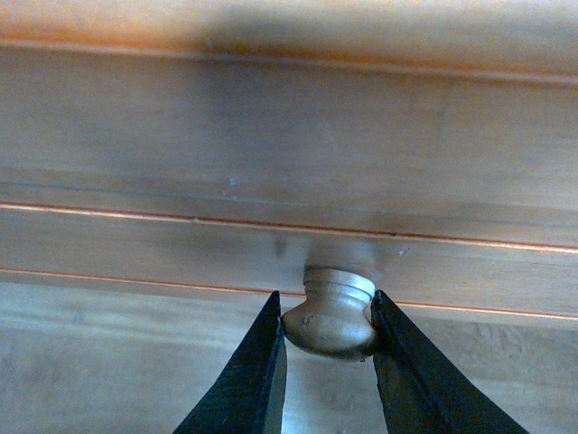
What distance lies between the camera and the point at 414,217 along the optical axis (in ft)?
0.21

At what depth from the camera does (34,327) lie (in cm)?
40.5

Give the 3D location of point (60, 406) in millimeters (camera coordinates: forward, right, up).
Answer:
(374, -240, -194)

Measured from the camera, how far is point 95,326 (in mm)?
404

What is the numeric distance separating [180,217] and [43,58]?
3.4 centimetres

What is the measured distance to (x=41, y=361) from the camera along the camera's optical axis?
0.39 meters

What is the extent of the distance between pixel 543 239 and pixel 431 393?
0.03 metres

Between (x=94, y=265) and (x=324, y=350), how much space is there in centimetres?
7.1

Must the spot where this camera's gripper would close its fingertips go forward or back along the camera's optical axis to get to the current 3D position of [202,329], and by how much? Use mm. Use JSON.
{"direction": "forward", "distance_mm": 301}

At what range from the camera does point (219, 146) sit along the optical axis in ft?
0.17

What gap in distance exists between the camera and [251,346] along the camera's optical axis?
0.07 metres

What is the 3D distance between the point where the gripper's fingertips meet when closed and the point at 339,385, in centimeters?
31.8

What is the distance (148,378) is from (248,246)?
370 mm

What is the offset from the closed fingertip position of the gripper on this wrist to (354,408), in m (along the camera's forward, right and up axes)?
(0.269, 0.059, -0.170)

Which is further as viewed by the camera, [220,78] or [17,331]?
[17,331]

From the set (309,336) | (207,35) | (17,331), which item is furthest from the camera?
(17,331)

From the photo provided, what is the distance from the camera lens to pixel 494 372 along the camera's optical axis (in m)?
0.38

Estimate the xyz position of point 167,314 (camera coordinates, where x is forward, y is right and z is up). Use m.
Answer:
(0.407, -0.139, -0.105)

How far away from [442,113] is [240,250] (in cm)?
5.5

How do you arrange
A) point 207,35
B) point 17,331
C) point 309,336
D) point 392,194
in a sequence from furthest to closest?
point 17,331 → point 309,336 → point 392,194 → point 207,35

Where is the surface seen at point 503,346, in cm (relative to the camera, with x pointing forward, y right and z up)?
(39.0, 23.4, -13.7)

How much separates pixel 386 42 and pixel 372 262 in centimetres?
5.6

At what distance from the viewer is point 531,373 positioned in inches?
14.92

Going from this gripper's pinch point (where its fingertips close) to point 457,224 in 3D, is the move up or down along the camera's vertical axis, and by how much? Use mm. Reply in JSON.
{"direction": "up", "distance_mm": 22}

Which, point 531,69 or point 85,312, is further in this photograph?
point 85,312

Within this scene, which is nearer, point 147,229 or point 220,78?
point 220,78

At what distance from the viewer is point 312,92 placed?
0.137ft
